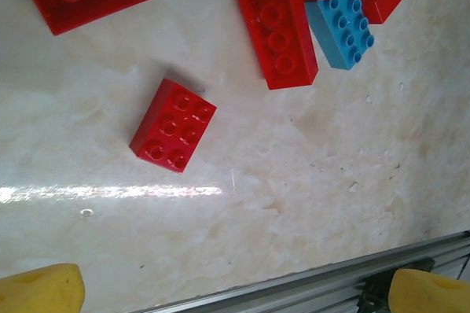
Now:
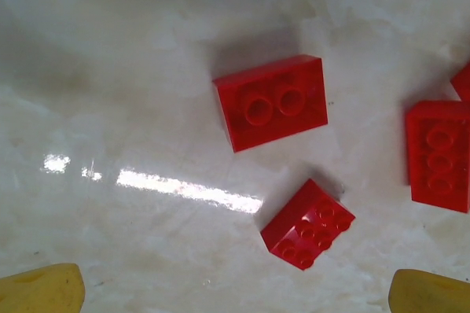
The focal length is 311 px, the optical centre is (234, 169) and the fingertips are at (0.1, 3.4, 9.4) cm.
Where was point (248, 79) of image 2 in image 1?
out of view
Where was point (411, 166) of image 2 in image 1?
[259, 55]
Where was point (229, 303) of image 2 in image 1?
[120, 235]
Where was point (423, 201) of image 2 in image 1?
[278, 87]
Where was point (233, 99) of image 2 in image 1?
out of view
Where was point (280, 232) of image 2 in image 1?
[144, 135]
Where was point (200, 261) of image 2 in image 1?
[69, 191]
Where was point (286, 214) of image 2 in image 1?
[148, 118]
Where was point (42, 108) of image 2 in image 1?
out of view
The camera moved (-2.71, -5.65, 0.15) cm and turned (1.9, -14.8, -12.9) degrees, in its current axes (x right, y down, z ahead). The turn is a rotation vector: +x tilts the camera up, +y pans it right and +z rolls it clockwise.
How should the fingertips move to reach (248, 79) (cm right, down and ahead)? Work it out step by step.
In image 1: out of view, so can't triangulate
Depth by eye: about 13.1 cm
Right of the camera = (x - centre x) * depth / focal length = (248 - 234) * 13.1 / 311 = 0.6 cm
Down from the camera = (y - centre y) * depth / focal length = (79 - 169) * 13.1 / 311 = -3.8 cm
Offset = (right, down, depth) - fingertips = (0.6, -3.8, 13.1) - (0.1, 3.4, 9.4) = (0.5, -7.2, 3.7) cm
Between the fingers? no
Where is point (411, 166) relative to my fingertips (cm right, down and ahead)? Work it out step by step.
In image 1: (259, 55)
Lens distortion: small
Corrected for the turn = (259, 55) rotated by (-1.9, 14.8, 12.9) degrees = (368, 78)
Shift in y = 78 - 166 = -88 px
Pixels from centre = 78 - 169 = -91 px
Depth = (focal length * move down - pixels from centre * move ahead) / shift = (311 * (-5.65) - (-91) * 0.15) / (-88) = (-1757.15 - (-13.65)) / (-88) = -1743.5 / (-88) = 19.8 cm
Right of the camera: about 11.4 cm
Down from the camera: about -0.2 cm
Offset = (right, down, depth) - fingertips = (11.4, -0.2, 19.8) - (0.1, 3.4, 9.4) = (11.3, -3.6, 10.4) cm
Between the fingers? no
